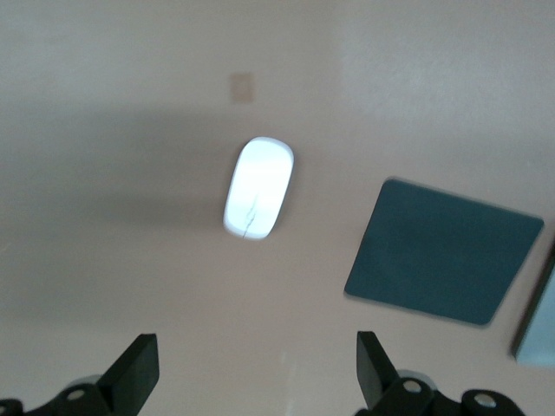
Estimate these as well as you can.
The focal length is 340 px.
End to end, the white oval mouse spans about 12.1cm.
The white oval mouse has a width of 6.1cm.
The white oval mouse appears at a camera distance of 36.8cm.
